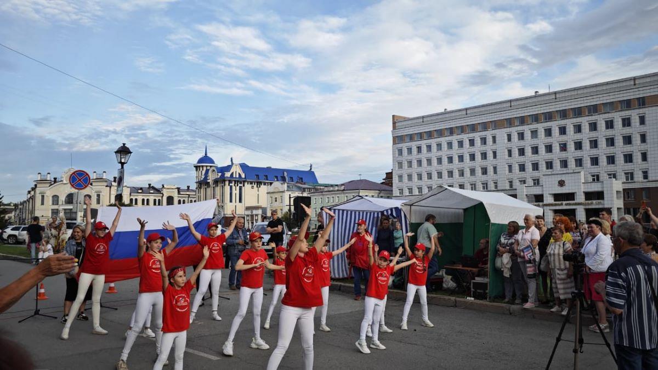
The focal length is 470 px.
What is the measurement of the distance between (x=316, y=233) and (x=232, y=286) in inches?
215

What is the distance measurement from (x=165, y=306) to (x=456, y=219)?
13.5m

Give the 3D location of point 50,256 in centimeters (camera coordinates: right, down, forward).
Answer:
(-169, 43, 282)

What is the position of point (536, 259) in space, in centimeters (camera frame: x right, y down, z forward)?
(499, 179, 1120)

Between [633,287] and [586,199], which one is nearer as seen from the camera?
[633,287]

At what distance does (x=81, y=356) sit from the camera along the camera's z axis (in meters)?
7.39

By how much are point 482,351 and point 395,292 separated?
582 cm

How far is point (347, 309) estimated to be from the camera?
1188 cm

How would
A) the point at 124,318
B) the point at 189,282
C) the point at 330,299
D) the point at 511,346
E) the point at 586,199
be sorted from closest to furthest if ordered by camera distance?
the point at 189,282 → the point at 511,346 → the point at 124,318 → the point at 330,299 → the point at 586,199

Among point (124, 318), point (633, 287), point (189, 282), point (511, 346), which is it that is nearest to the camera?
point (633, 287)

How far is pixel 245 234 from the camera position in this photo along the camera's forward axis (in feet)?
51.6

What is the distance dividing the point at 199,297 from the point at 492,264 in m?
7.49

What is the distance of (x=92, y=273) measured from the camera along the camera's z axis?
870 centimetres

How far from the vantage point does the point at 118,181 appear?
53.8 feet

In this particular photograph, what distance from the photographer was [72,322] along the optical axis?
32.0ft

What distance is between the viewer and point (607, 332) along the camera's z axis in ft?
30.1

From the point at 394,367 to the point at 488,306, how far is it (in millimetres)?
5488

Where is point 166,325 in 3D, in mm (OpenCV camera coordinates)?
(-2028, 1763, 5832)

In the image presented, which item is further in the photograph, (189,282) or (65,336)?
(65,336)

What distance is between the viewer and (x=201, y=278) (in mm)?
10008

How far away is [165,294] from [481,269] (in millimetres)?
9769

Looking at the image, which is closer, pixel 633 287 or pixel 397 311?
pixel 633 287

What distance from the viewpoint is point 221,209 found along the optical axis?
15.6 m
